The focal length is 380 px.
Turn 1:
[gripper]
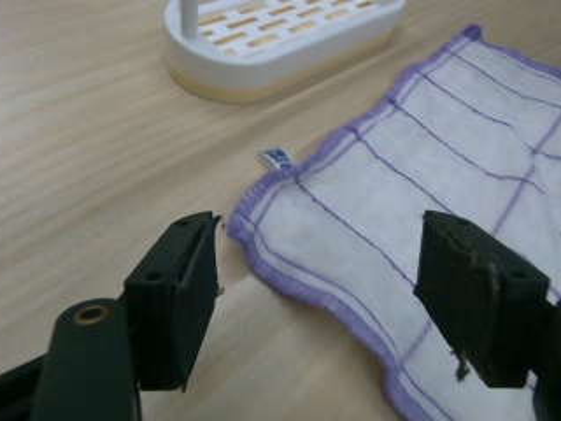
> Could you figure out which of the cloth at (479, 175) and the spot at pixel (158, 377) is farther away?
cloth at (479, 175)
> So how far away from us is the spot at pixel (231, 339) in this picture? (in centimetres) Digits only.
13.3
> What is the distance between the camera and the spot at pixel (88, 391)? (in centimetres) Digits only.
5.1
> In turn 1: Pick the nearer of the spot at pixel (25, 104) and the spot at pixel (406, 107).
spot at pixel (25, 104)
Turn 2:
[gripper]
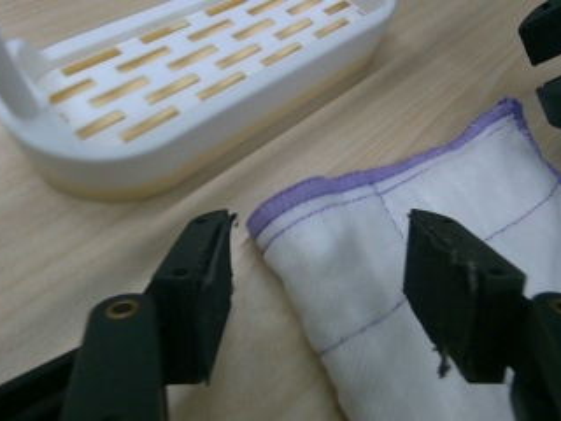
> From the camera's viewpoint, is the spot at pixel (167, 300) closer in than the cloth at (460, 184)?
yes
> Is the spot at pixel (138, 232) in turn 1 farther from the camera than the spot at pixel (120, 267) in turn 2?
yes
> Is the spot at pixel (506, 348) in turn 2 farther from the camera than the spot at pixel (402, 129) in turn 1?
no
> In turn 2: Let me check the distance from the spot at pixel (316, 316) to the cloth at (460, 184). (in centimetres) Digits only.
8.0
